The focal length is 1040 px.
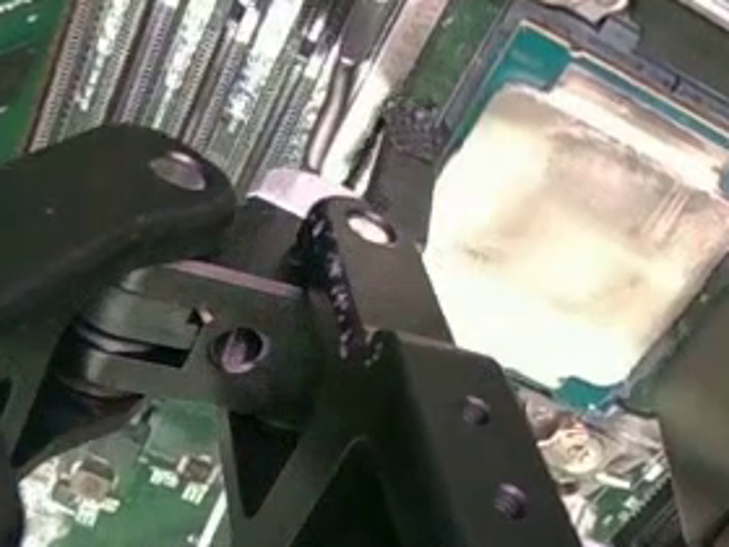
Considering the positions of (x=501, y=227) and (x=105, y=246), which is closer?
(x=105, y=246)

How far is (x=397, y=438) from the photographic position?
84 millimetres

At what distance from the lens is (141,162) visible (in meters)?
0.11

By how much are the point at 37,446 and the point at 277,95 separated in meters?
0.07

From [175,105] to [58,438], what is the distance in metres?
0.07

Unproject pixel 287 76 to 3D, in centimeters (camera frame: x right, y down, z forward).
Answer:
(-1.0, -2.8, 15.0)

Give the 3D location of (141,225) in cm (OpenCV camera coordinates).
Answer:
(-2.0, -0.4, 9.7)

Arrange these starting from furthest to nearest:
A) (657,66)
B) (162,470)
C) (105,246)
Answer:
1. (162,470)
2. (657,66)
3. (105,246)

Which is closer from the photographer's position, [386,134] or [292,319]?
[292,319]

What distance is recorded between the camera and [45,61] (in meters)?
0.15

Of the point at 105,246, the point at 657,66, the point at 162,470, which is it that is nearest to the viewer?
the point at 105,246

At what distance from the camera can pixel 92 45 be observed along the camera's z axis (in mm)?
151

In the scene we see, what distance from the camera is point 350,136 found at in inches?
6.06

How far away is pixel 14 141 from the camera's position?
0.499 feet

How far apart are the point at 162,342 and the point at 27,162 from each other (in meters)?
0.02

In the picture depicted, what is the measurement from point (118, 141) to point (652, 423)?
10.7cm

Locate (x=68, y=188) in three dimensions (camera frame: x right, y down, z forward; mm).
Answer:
(-26, -8, 98)

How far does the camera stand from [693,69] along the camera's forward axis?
0.461ft

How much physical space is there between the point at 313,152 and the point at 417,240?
0.04 m

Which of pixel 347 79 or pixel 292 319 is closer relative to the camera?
pixel 292 319

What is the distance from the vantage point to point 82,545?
0.699ft

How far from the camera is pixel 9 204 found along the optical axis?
0.301 feet

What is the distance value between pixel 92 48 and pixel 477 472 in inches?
3.82
